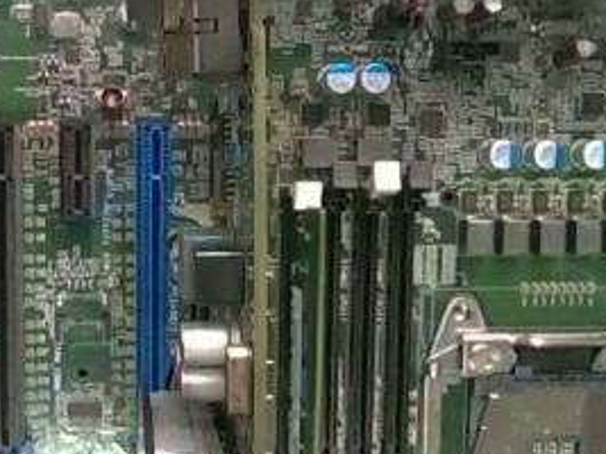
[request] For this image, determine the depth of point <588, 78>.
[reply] 267 millimeters
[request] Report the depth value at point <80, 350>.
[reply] 243 millimeters
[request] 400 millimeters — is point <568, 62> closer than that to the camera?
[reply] yes
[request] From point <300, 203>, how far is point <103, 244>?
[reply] 56 millimeters
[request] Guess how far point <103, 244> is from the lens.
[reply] 242 millimeters
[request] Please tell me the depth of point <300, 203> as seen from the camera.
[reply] 233 millimeters
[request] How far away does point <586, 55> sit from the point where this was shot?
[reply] 253 millimeters
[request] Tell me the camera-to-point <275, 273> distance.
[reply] 251 millimeters
